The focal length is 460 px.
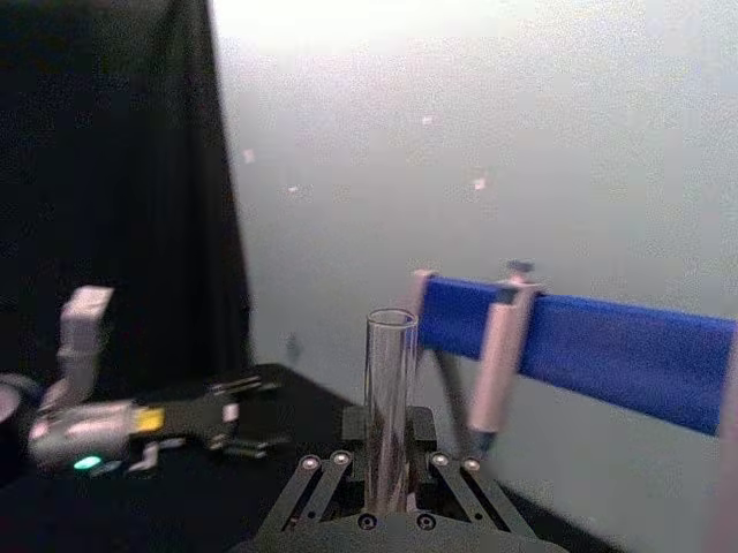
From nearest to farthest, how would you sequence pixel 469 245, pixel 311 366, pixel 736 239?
pixel 736 239 < pixel 469 245 < pixel 311 366

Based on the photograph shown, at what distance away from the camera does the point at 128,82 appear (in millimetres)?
936

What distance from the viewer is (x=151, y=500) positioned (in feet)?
1.77

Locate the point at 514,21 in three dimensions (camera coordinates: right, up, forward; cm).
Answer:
(15.1, 26.0, 45.6)

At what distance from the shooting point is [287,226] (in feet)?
2.92

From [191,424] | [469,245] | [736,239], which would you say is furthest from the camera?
[469,245]

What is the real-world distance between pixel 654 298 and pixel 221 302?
2.938ft

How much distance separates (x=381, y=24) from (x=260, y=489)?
625mm

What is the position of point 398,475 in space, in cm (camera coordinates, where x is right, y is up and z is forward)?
(1.0, -6.2, 14.2)

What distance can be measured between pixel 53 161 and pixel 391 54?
2.266 ft

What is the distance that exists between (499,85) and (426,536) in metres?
0.48

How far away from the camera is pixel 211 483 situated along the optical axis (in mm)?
570

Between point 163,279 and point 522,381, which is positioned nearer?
point 522,381

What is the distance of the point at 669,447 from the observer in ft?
1.30

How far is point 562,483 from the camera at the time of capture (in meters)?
0.48

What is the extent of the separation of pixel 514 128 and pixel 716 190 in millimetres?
194

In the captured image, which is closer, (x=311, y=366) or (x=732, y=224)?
(x=732, y=224)

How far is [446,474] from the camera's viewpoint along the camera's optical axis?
5.08 inches

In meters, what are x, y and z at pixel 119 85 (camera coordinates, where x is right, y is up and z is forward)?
(-0.508, 0.394, 0.926)

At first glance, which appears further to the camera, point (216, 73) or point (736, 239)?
point (216, 73)

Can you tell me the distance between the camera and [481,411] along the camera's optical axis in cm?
34.9

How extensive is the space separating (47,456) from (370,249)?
1.513 feet

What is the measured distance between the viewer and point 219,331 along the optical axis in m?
1.07
